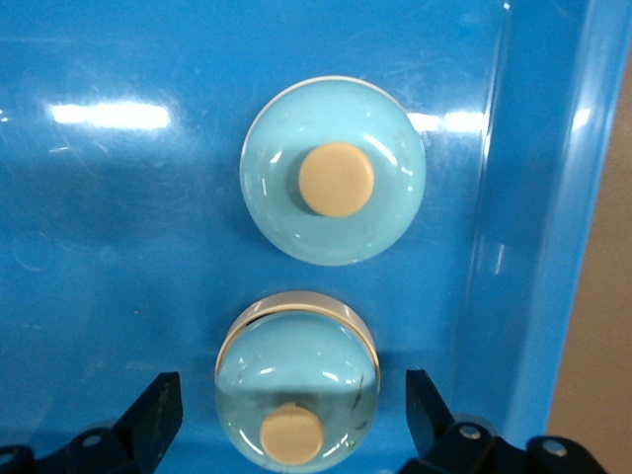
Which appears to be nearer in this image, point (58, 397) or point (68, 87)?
point (68, 87)

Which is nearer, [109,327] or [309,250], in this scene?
[309,250]

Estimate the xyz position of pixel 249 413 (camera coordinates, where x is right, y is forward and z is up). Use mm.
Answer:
(-22, 123, -57)

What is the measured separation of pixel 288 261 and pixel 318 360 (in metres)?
0.043

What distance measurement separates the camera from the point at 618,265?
15.4 cm

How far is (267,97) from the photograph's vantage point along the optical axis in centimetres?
13.8

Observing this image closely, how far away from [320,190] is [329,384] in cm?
6.4

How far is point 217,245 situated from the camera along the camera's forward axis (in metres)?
0.150

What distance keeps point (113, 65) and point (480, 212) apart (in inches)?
5.74

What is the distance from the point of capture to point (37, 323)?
0.157m

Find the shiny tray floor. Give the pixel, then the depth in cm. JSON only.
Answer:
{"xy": [100, 247], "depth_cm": 15.0}

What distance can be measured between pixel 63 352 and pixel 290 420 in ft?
0.357

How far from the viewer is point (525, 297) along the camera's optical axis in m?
0.125

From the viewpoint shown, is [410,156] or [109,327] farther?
[109,327]

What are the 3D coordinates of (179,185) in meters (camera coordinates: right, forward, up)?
(-0.053, 0.145, 0.020)

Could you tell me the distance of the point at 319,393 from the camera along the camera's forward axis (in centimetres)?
12.2

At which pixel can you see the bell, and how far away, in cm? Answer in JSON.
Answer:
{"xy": [296, 369], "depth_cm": 12.3}

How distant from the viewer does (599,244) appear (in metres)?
0.152

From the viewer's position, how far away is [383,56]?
135 millimetres
